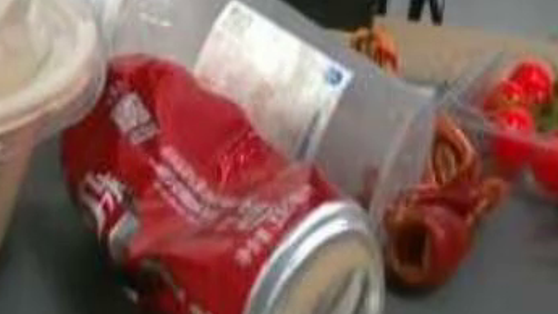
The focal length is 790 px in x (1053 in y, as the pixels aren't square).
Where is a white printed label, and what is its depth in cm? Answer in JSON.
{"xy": [288, 86], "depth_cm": 31.1}
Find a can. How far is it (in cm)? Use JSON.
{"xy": [230, 235], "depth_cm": 22.1}
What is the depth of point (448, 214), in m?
0.313
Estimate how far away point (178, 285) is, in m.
0.228
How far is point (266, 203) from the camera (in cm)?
22.4
